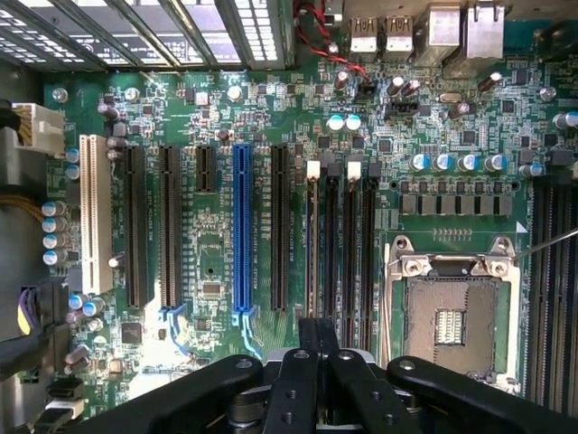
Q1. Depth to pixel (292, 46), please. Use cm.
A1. 17.1 cm

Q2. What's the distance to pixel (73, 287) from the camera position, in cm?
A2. 20.2 cm

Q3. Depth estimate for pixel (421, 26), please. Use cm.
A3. 17.3 cm

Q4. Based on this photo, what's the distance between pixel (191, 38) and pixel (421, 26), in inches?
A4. 4.4 in

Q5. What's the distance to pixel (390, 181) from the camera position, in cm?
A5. 19.6 cm

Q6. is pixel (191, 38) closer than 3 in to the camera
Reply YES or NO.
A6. NO

